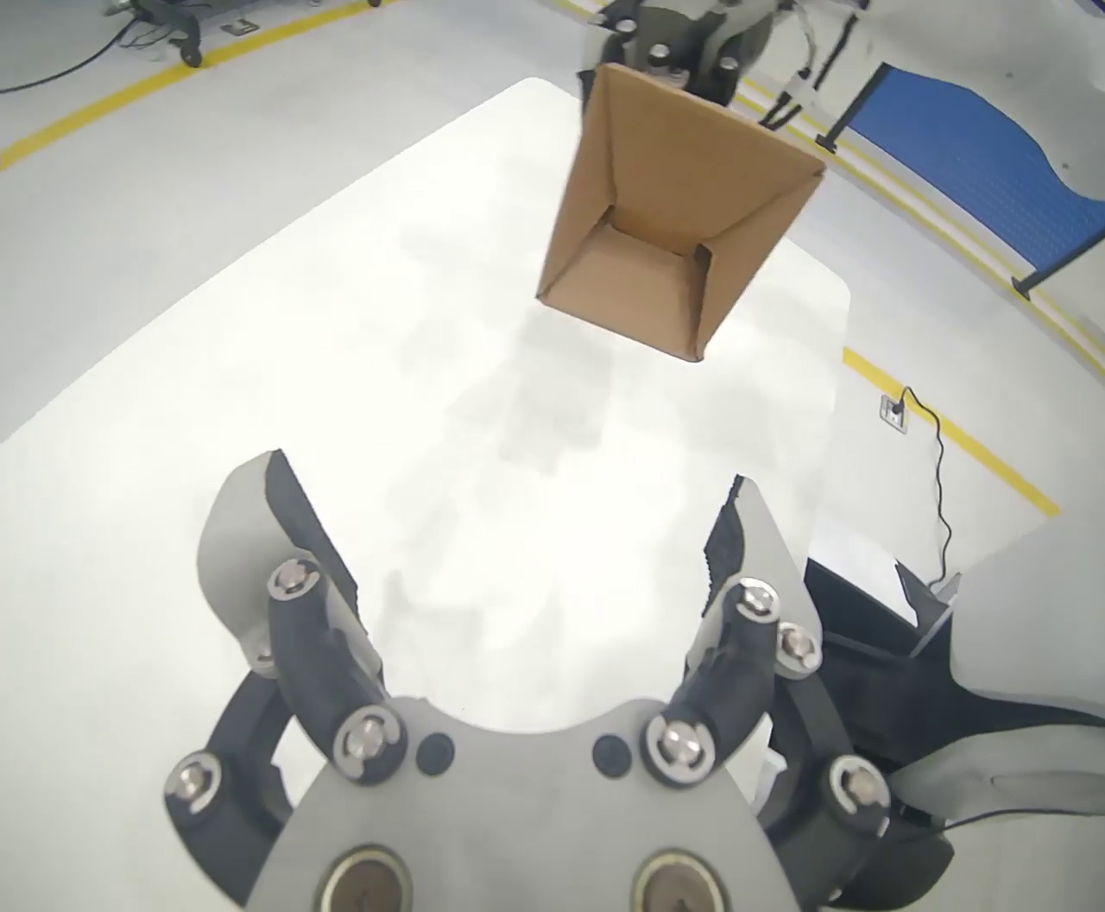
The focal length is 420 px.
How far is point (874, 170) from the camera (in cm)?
223.5
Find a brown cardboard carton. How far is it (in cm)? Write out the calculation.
Position in the image: (680, 194)
Endpoints: (569, 179), (765, 258)
Size in the image = sqrt((765 - 569)**2 + (258 - 179)**2) = 211 px
Physical size ~ 7.8 cm
Depth = focal length * physical size / size in the image = 420 * 7.8 / 211 = 15.5 cm
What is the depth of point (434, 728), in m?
0.058
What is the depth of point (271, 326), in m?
0.333
